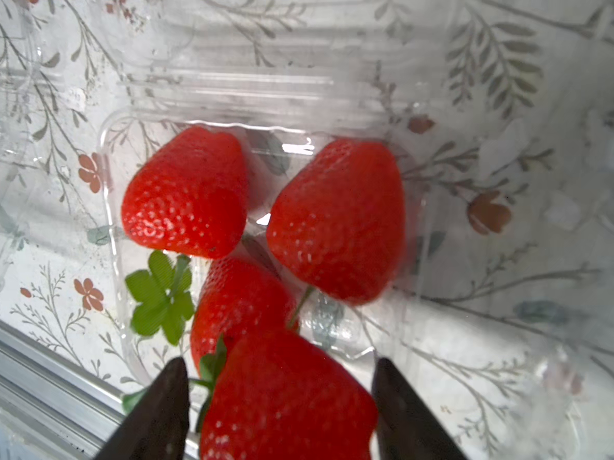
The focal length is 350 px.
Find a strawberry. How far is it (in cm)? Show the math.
Pixel: (183, 212)
Opposite edges: (131, 179), (246, 199)
Size in pixels = sqrt((246 - 131)**2 + (199 - 179)**2) = 117 px
Actual size ~ 3.5 cm
Depth = focal length * actual size / size in pixels = 350 * 3.5 / 117 = 10.5 cm
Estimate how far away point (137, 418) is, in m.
0.068
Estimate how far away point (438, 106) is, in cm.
10.2
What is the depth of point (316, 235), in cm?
8.9
